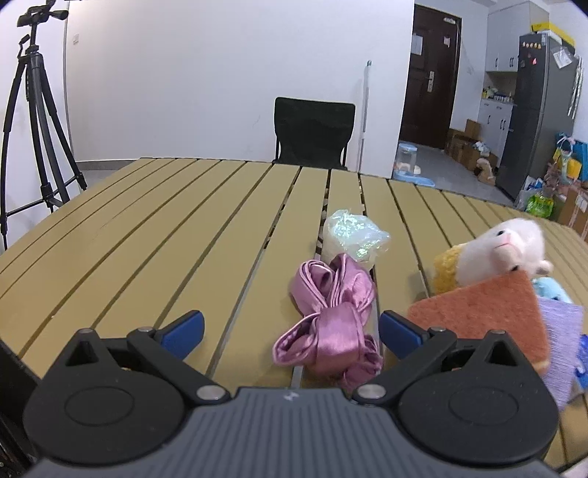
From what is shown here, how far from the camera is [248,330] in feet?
0.675

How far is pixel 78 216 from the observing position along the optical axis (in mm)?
342

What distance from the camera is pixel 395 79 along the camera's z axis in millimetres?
1324

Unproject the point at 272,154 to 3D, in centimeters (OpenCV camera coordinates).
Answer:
(-13.2, -59.7, 171.4)

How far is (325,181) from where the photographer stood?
0.485 meters

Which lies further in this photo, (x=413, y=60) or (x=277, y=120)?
(x=413, y=60)

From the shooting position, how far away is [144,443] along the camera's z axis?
3.8 cm

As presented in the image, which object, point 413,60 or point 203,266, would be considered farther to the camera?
point 413,60

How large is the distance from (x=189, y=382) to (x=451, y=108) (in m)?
4.299

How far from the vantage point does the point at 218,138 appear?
170.1 centimetres

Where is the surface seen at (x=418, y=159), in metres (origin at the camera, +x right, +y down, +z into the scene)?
(1.406, -0.973, 2.759)

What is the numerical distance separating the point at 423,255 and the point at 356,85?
146.7 centimetres

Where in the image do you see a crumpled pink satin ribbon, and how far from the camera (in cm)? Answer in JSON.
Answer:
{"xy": [329, 320], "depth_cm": 14.4}

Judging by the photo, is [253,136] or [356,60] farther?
[253,136]

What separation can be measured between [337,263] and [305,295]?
3.6cm

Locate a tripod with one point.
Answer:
(33, 121)

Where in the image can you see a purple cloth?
(562, 338)

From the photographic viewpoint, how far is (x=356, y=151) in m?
1.614

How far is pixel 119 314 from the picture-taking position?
0.201m

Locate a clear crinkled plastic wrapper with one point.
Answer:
(353, 235)

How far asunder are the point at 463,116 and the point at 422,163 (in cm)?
151.1

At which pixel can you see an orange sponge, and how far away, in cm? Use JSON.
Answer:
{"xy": [485, 316], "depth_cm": 13.8}

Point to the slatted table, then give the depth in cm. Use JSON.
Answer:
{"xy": [165, 235], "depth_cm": 30.9}
